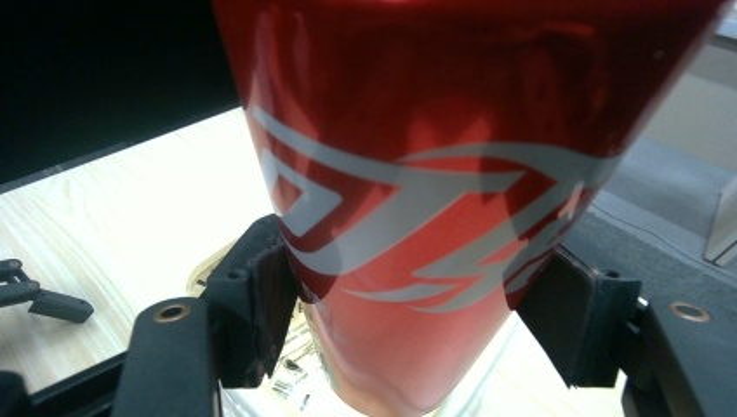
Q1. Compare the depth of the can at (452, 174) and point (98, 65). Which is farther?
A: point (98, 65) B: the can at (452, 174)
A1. A

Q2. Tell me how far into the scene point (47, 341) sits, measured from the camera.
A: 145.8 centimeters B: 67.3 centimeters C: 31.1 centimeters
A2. C

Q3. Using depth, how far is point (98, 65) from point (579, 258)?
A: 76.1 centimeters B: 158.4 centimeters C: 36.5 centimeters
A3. A

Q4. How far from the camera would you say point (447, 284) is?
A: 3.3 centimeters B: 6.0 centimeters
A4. B

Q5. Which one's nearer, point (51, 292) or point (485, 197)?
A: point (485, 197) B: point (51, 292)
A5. A

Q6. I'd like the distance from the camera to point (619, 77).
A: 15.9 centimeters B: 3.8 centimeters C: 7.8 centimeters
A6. B

